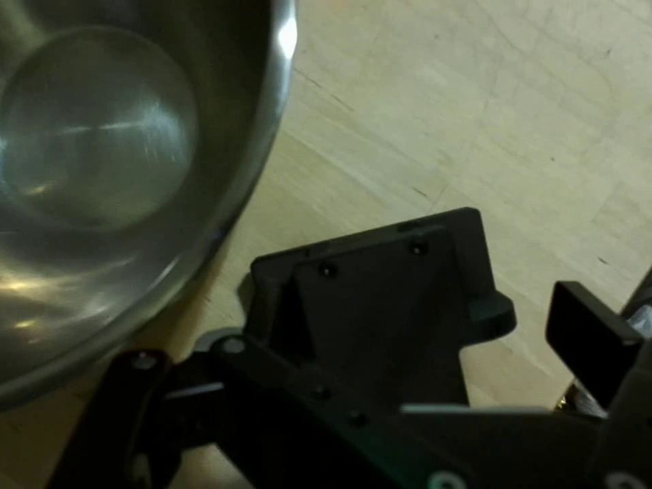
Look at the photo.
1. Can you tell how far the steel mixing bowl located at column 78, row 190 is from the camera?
23.8 centimeters
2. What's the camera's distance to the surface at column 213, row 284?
23.7 centimeters
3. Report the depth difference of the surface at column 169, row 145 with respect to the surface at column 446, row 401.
6.8 centimeters
